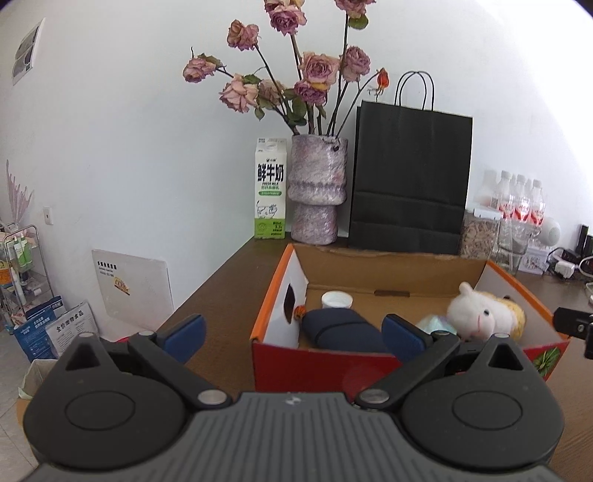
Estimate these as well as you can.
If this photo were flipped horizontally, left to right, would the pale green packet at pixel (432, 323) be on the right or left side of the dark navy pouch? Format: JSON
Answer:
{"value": "left"}
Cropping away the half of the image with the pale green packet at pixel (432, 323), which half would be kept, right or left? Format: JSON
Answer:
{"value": "left"}
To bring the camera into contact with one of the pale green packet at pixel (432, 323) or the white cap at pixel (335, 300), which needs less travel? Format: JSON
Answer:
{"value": "the pale green packet"}
